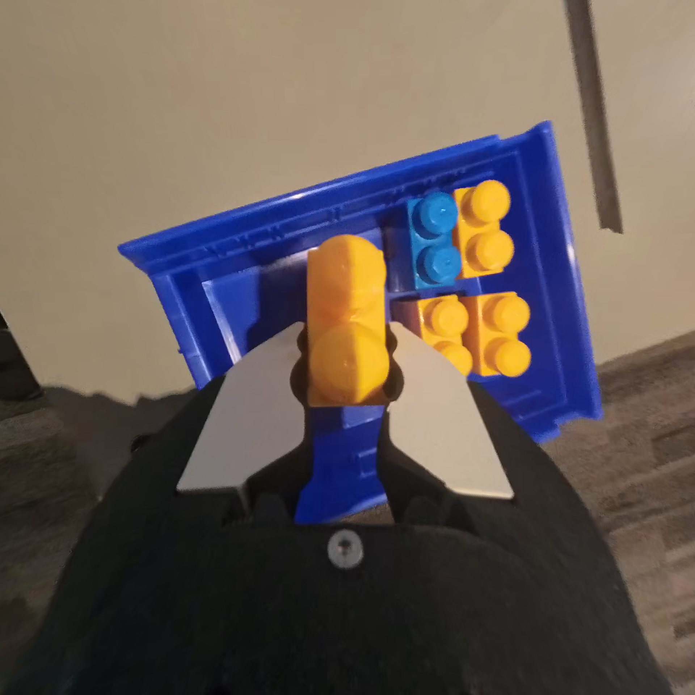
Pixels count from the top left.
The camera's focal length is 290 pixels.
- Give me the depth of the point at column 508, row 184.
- About 226 mm from the camera.
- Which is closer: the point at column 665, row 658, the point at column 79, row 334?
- The point at column 79, row 334.
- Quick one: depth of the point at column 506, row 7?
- 268 mm, roughly.
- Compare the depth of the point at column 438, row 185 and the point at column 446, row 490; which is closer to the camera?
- The point at column 446, row 490 is nearer.
